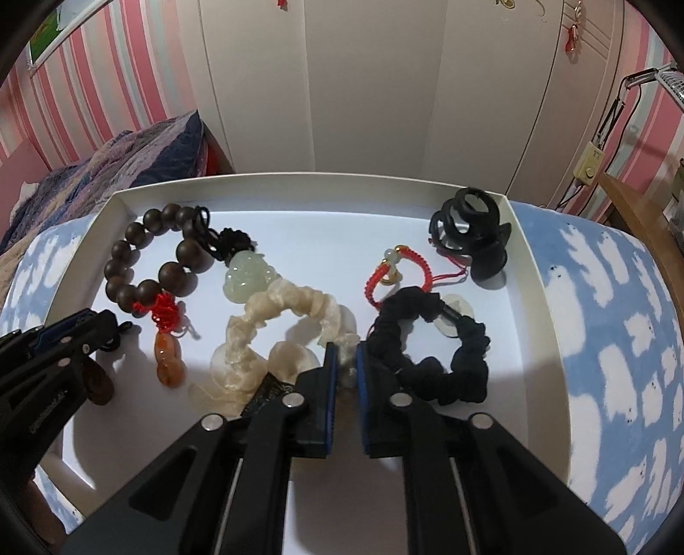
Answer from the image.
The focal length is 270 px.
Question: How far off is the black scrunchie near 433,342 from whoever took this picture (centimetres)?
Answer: 13.4 centimetres

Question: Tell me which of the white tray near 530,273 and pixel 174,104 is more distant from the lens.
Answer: Pixel 174,104

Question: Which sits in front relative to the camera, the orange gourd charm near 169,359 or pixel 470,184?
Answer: The orange gourd charm near 169,359

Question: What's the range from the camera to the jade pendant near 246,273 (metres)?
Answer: 0.145 metres

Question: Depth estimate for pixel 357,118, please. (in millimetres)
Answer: 747 millimetres

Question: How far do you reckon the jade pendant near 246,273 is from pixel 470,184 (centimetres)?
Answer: 104.0 centimetres

